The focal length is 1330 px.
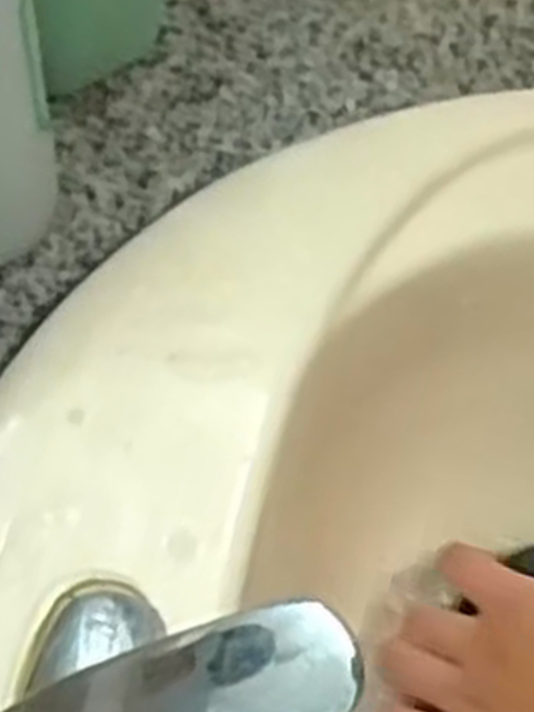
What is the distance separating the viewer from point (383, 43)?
51.8 centimetres

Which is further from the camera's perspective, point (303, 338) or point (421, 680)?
point (421, 680)

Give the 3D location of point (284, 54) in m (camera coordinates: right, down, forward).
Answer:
(0.006, -0.116, 0.512)

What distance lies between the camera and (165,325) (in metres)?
0.452

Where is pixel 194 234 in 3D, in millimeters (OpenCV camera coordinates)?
(-26, -43, 467)

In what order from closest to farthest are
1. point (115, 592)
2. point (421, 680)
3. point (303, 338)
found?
point (115, 592), point (303, 338), point (421, 680)

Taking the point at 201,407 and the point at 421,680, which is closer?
the point at 201,407

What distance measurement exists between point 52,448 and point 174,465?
41mm

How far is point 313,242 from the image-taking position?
0.469m

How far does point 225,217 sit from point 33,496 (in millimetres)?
122

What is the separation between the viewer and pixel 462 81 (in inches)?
20.19

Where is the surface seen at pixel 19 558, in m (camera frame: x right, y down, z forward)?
(-0.078, 0.064, 0.414)

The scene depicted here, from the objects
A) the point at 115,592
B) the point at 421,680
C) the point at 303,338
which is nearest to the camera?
the point at 115,592

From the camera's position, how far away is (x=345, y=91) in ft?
1.660

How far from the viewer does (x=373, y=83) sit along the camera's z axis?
509 mm

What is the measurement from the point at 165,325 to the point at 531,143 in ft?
0.493

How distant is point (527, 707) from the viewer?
0.466 metres

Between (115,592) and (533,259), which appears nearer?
(115,592)

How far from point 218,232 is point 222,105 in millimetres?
60

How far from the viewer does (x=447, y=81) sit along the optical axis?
20.11 inches

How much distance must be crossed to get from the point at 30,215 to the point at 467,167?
0.520 feet

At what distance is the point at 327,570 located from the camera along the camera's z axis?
56.5 centimetres

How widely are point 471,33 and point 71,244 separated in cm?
17.8
